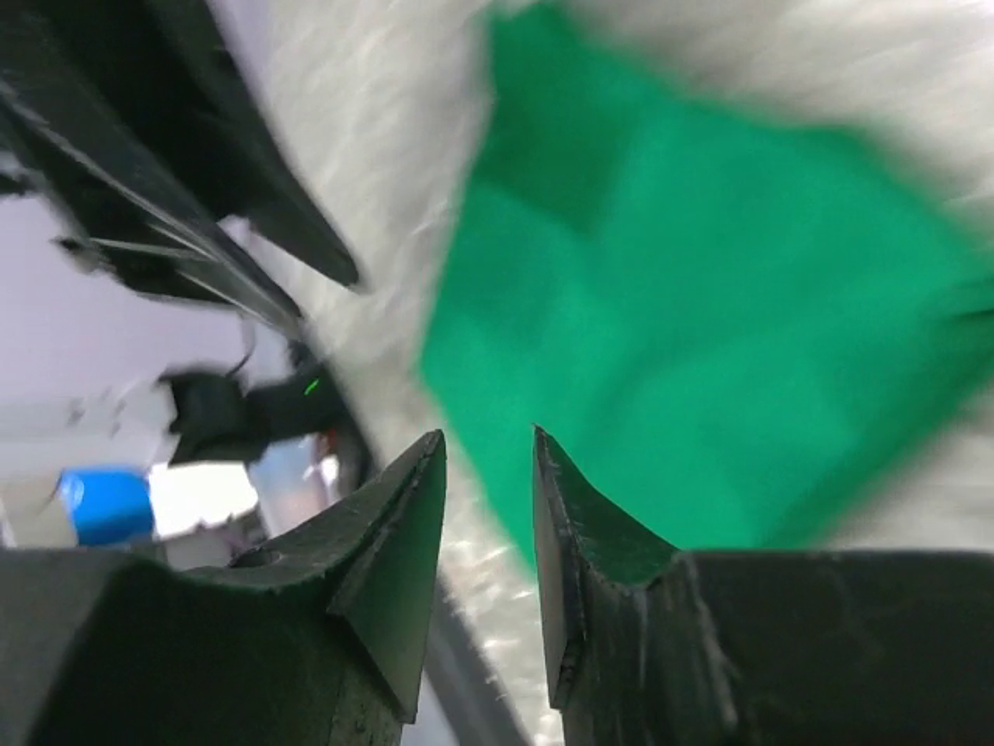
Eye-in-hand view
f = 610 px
How far off is the green cloth @ (691, 286) from the hand's fingertips, in inches?
approximately 4.1 inches
